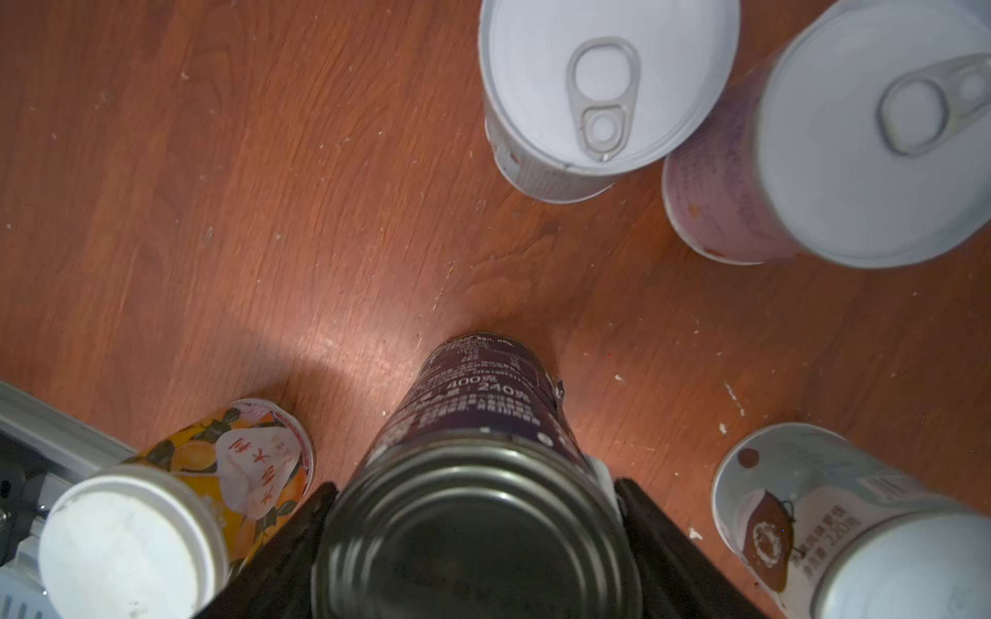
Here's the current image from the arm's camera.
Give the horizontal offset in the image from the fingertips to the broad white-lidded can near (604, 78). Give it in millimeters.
41 mm to the right to line up with the broad white-lidded can near (604, 78).
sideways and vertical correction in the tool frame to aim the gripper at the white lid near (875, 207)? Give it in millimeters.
To line the gripper up with the white lid near (875, 207) in its own frame, it should move 121 mm to the right and 64 mm up.
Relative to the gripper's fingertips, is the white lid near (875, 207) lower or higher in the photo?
In the photo, the white lid near (875, 207) appears higher than the gripper's fingertips.
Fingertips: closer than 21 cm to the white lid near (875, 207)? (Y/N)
Y.
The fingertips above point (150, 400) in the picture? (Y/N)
N.
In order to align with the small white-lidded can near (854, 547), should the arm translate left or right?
Going by the photo, right.
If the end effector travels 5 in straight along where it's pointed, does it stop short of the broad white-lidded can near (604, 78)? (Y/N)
N.
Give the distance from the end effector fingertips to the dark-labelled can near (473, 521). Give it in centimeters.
It measures 2.4 cm.
